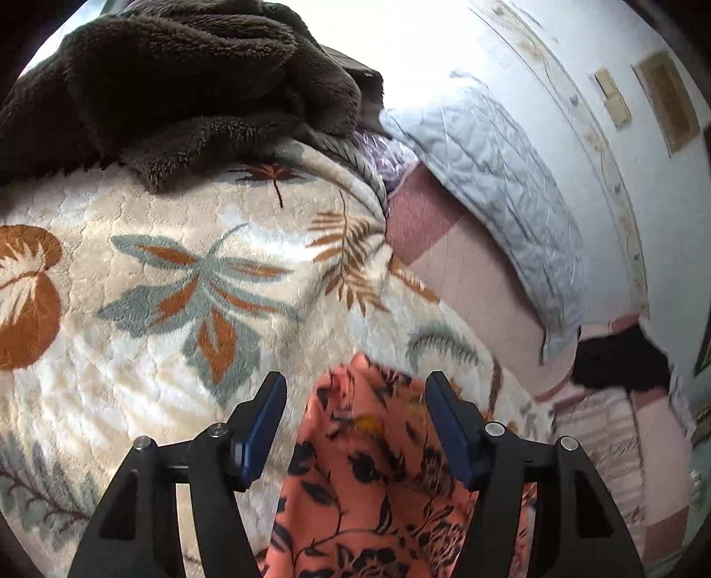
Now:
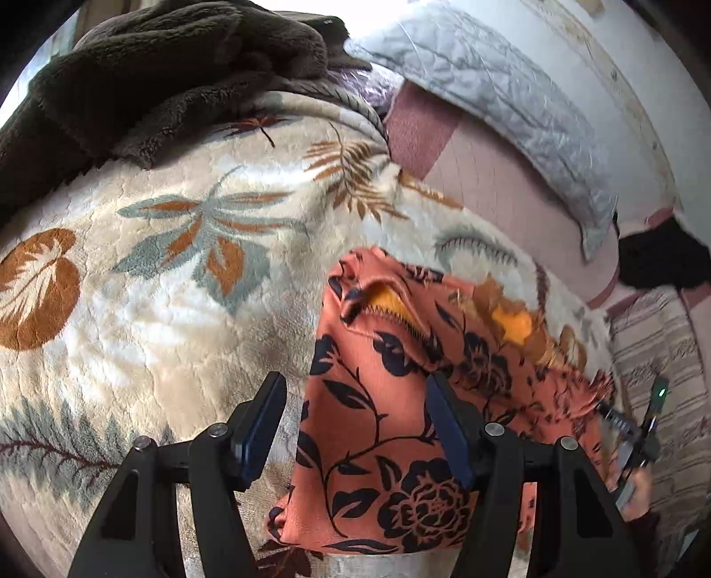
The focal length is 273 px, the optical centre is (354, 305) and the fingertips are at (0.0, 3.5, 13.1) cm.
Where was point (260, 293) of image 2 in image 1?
[249, 386]
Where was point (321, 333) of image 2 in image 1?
[302, 439]
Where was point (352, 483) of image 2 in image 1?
[315, 563]
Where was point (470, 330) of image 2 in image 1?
[429, 445]
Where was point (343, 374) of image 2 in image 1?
[317, 477]
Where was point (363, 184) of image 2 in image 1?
[356, 268]
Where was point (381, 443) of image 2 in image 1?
[341, 534]
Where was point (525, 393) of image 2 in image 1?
[464, 495]
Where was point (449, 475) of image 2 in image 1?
[393, 559]
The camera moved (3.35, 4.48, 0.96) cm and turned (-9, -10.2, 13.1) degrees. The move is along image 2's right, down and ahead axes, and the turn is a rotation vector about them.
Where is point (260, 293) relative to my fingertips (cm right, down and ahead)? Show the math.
Match in image 1: (249, 386)
Lens distortion: too large to triangulate
Estimated depth ≈ 17.2 cm
Right of the camera ≈ -6.1 cm
Down from the camera ≈ -0.8 cm
From the fingertips = (right, down, depth) − fingertips = (-6.1, -0.8, 17.2) − (0.0, 3.5, 13.1) = (-6.1, -4.3, 4.1) cm
Is that point where the fingertips would close? no
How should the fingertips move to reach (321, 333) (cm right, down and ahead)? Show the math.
Match in image 1: (302, 439)
Lens distortion: too large to triangulate
Estimated depth ≈ 16.4 cm
Right of the camera = (x − centre x) × depth ÷ focal length = (321 − 354) × 16.4 ÷ 273 = -2.0 cm
Down from the camera = (y − centre y) × depth ÷ focal length = (333 − 305) × 16.4 ÷ 273 = 1.7 cm
From the fingertips = (right, down, depth) − fingertips = (-2.0, 1.7, 16.4) − (0.0, 3.5, 13.1) = (-2.0, -1.8, 3.3) cm
Is that point where the fingertips would close? no
